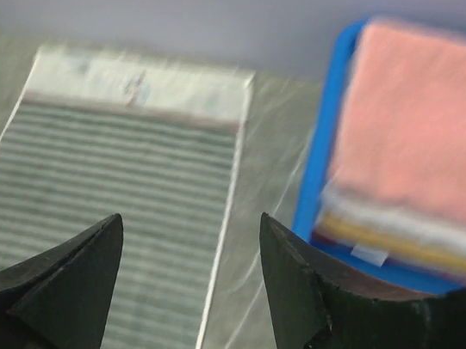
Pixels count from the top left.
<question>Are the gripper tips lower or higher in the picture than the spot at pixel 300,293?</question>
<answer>higher</answer>
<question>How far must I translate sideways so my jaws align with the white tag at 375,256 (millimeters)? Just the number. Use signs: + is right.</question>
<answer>198</answer>
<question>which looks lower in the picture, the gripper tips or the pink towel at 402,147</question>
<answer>the gripper tips</answer>
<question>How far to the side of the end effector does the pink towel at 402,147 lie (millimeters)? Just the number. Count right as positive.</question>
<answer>211</answer>
